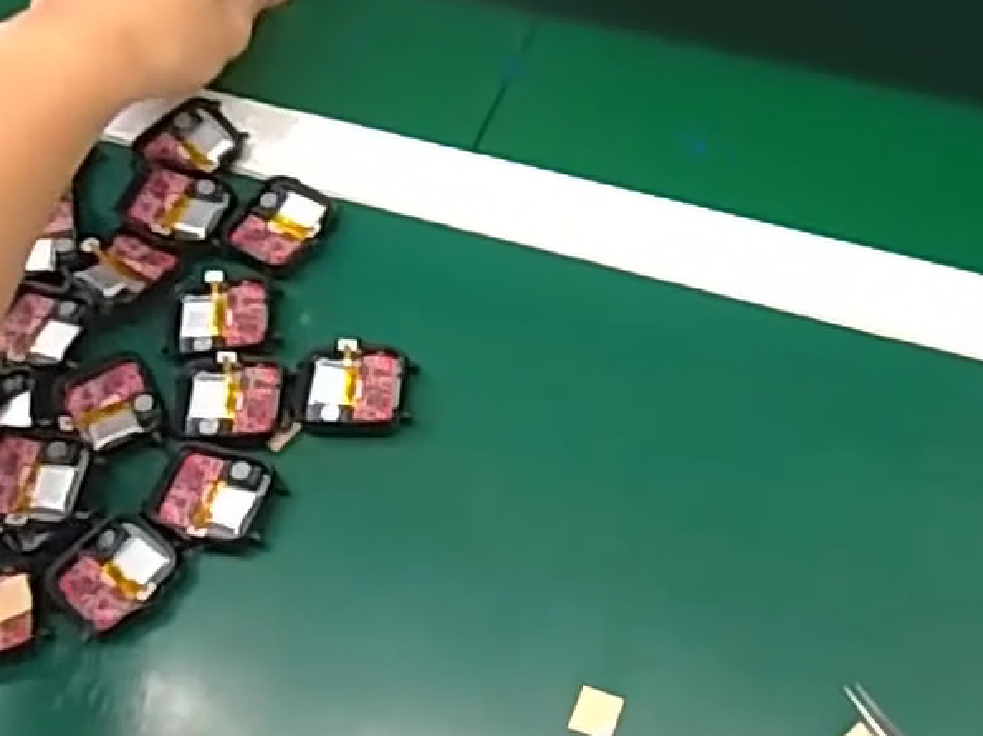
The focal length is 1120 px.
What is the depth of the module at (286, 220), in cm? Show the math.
Opposite edges: (308, 188), (254, 268)
Physical size ≈ 4.2 cm
Size in the image = √((308 − 254)² + (268 − 188)²) = 97 px
Depth = focal length × physical size ÷ size in the image = 1120 × 4.2 ÷ 97 = 48.5 cm
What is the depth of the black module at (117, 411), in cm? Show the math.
Opposite edges: (59, 425), (155, 389)
Physical size ≈ 4.1 cm
Size in the image = √((155 − 59)² + (425 − 389)²) = 103 px
Depth = focal length × physical size ÷ size in the image = 1120 × 4.1 ÷ 103 = 44.6 cm
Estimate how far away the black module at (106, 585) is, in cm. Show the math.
Opposite edges: (69, 620), (163, 534)
Physical size ≈ 4.7 cm
Size in the image = √((163 − 69)² + (620 − 534)²) = 127 px
Depth = focal length × physical size ÷ size in the image = 1120 × 4.7 ÷ 127 = 41.4 cm
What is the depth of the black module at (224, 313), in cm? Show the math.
Opposite edges: (174, 314), (273, 314)
Physical size ≈ 4.1 cm
Size in the image = 273 − 174 = 99 px
Depth = focal length × physical size ÷ size in the image = 1120 × 4.1 ÷ 99 = 46.4 cm
